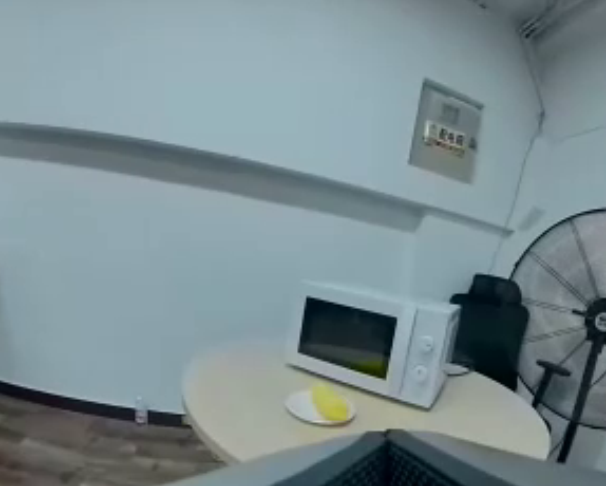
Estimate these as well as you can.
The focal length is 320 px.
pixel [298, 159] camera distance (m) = 1.63
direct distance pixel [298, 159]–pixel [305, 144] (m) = 0.09
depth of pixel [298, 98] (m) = 1.64
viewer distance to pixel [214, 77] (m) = 1.58
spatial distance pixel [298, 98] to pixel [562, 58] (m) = 1.88
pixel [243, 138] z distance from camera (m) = 1.60
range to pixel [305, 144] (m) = 1.64
